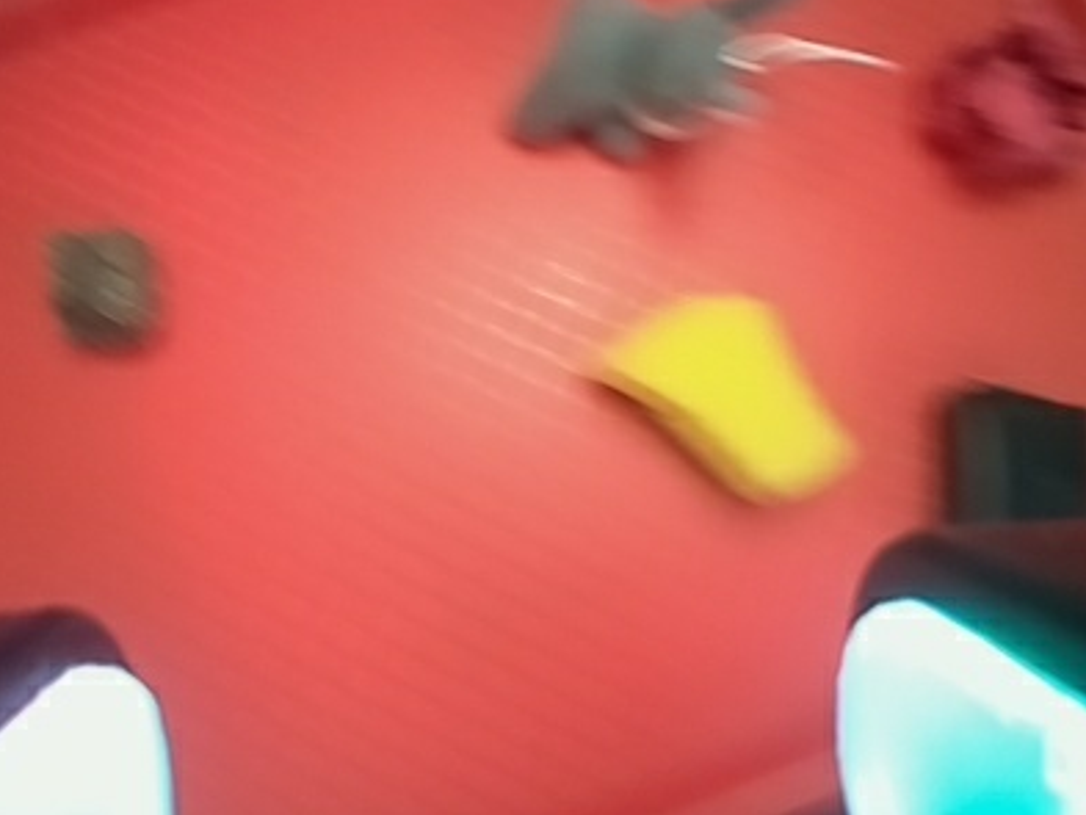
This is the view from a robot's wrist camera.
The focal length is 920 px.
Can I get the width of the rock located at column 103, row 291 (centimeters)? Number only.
3.2

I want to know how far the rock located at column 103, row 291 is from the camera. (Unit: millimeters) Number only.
268

